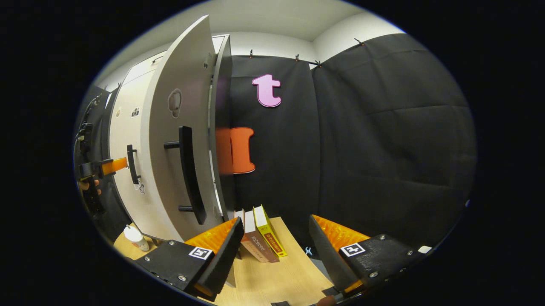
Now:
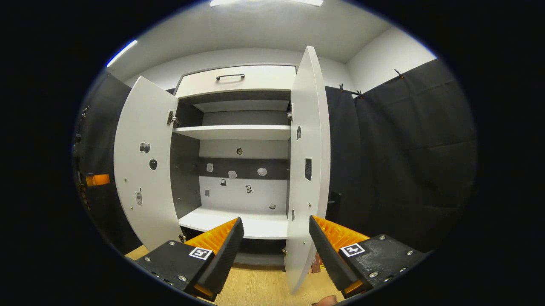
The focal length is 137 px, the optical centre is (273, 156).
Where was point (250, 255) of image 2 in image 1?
hidden
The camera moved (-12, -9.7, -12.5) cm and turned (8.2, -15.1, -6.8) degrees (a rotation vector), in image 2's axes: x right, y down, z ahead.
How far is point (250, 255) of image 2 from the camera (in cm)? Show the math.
Match in image 1: hidden, so can't triangulate
Estimated depth ≈ 65.6 cm
